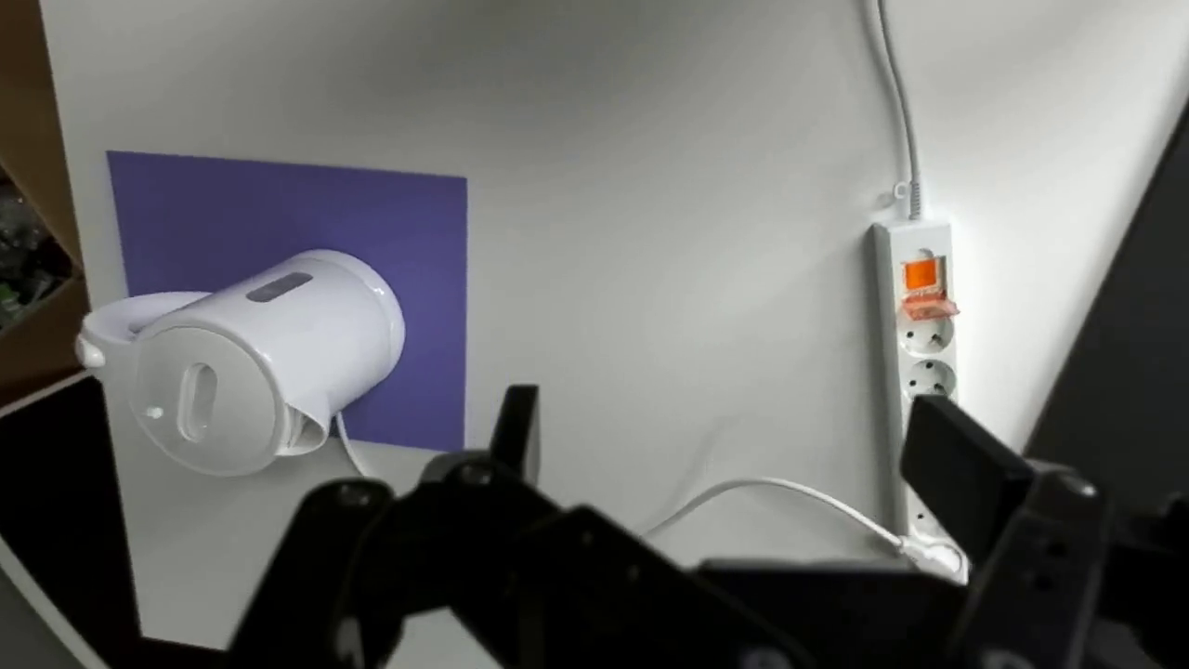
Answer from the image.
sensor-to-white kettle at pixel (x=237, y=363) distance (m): 0.479
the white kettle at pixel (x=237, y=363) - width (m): 0.133
